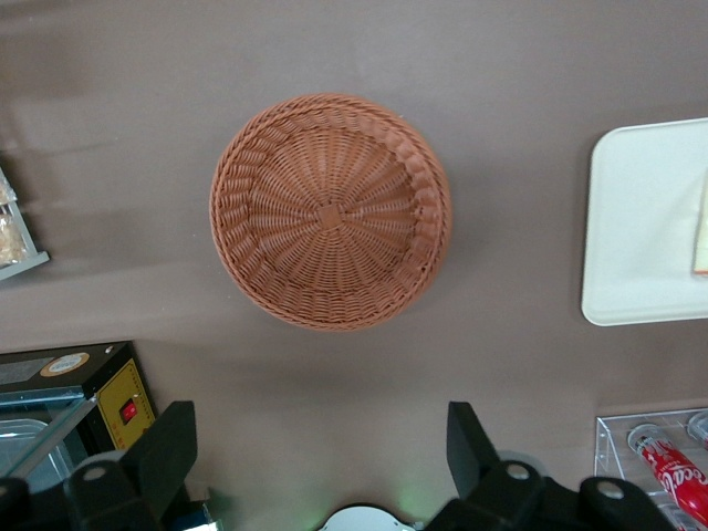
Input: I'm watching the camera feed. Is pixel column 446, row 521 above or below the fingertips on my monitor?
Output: below
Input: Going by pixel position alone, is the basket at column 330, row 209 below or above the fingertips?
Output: above
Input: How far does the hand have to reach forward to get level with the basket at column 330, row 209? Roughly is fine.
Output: 16 in
